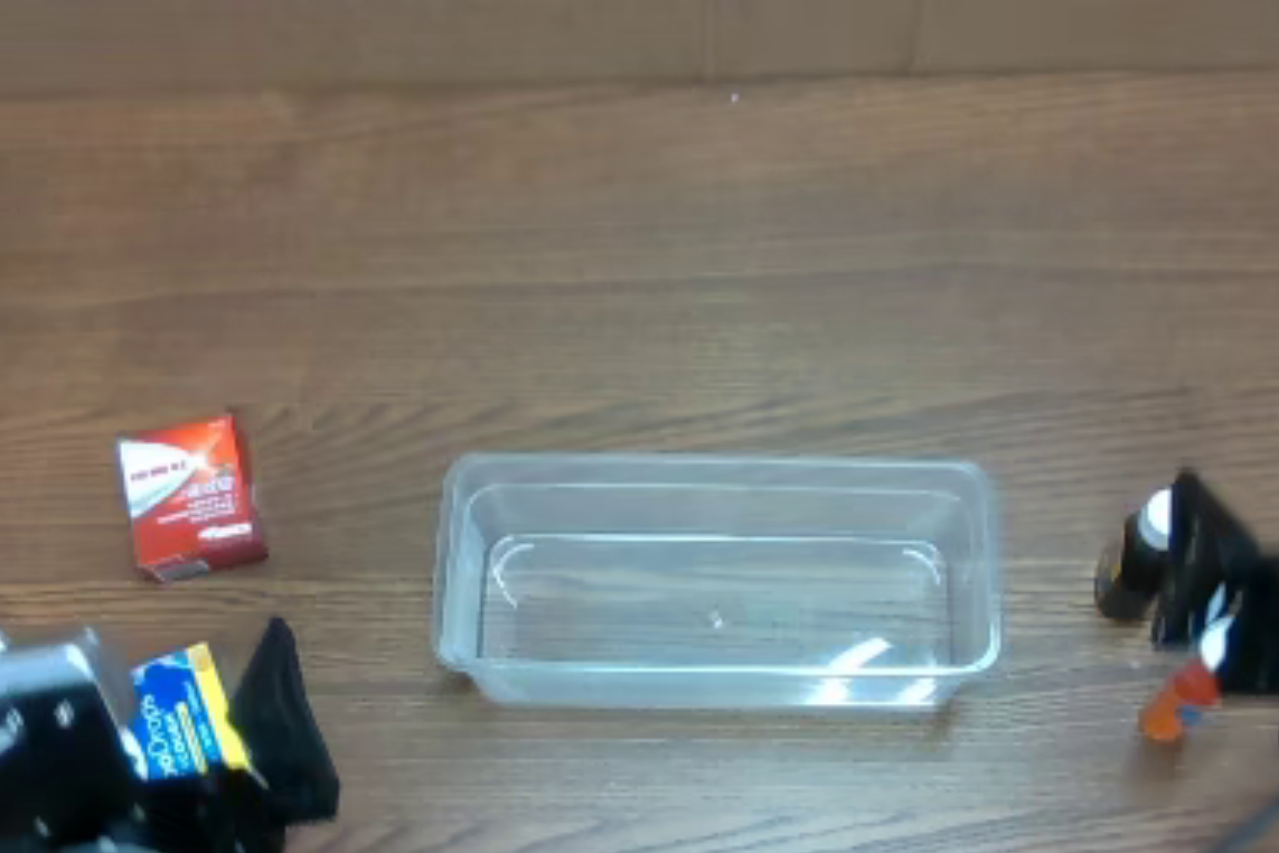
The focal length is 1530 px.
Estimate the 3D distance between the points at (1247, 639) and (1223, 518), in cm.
4.9
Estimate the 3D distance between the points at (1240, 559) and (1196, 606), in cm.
2.8
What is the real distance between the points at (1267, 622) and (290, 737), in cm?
38.5
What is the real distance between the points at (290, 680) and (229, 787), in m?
0.075
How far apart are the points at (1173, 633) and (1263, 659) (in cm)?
3.9
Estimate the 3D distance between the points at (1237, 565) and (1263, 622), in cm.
2.5
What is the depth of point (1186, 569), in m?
0.612
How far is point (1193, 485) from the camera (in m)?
0.645
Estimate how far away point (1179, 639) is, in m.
0.644
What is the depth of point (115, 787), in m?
0.583
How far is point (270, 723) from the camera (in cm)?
59.5
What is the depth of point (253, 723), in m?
0.594
